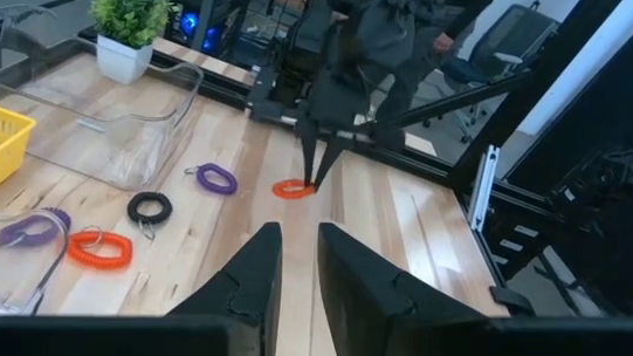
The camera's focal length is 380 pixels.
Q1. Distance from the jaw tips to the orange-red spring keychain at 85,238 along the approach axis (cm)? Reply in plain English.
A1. Along the gripper's pointing direction, the orange-red spring keychain at 85,238 lies ahead of the fingertips by 23.7 centimetres.

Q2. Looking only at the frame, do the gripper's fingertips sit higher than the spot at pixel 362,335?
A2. Yes.

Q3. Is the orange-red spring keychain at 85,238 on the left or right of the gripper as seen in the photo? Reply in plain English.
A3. Horizontally, the orange-red spring keychain at 85,238 is offset from the gripper to the left.

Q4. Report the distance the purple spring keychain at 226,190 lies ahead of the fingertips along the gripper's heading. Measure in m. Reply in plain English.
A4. Along the gripper's pointing direction, the purple spring keychain at 226,190 lies ahead of the fingertips by 0.370 metres.

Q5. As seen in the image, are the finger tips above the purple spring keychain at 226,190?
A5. No.

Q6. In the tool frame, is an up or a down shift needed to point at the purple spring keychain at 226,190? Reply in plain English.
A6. In the gripper's own frame, the vertical direction toward the purple spring keychain at 226,190 is down.

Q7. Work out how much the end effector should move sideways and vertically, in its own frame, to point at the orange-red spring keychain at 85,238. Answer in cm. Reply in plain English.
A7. Aligning the claw with the orange-red spring keychain at 85,238 in gripper coordinates takes 19.2 centimetres to the left and 13.2 centimetres down.

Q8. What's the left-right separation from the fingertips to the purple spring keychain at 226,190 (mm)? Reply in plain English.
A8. To be in line with the purple spring keychain at 226,190, the fingertips should slide 65 millimetres to the left.

